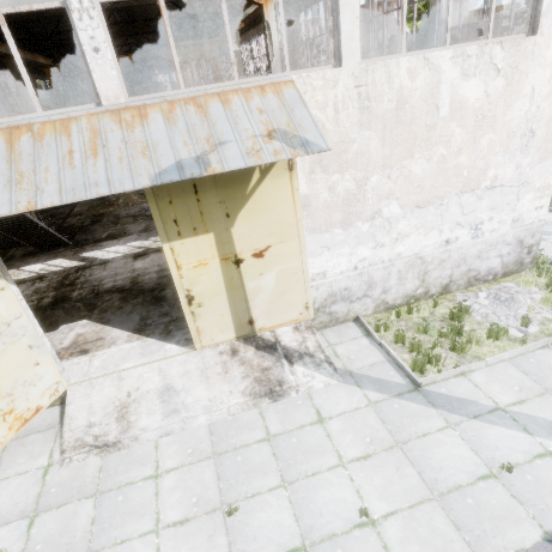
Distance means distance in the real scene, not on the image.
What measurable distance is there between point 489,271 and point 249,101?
7.47 meters

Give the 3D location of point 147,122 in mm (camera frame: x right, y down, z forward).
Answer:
(-1972, -2322, 6249)

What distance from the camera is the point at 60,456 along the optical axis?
686cm

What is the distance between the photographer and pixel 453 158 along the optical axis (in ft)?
27.8

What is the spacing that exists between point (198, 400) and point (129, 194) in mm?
17744

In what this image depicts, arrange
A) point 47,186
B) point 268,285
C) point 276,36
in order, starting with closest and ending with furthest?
1. point 47,186
2. point 268,285
3. point 276,36

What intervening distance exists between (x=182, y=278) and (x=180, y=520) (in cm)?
438

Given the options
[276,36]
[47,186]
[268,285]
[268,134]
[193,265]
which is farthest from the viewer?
[276,36]

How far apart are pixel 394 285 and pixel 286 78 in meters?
5.14

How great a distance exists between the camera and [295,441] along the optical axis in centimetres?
646

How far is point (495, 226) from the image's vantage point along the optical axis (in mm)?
9519

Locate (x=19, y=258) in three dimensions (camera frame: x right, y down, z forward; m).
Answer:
(-10.83, -0.67, 16.60)

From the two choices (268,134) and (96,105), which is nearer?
(268,134)

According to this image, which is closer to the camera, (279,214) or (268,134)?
(268,134)

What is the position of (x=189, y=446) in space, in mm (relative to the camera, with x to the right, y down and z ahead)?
(-1572, 3108, 6705)

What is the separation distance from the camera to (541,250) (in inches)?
409

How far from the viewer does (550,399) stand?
21.2ft

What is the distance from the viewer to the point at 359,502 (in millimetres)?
5289

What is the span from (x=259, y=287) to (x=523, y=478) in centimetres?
576

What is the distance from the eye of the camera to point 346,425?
21.6 ft

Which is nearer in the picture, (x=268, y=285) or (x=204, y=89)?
(x=204, y=89)

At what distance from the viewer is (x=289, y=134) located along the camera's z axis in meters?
6.16

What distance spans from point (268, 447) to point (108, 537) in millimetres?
2751
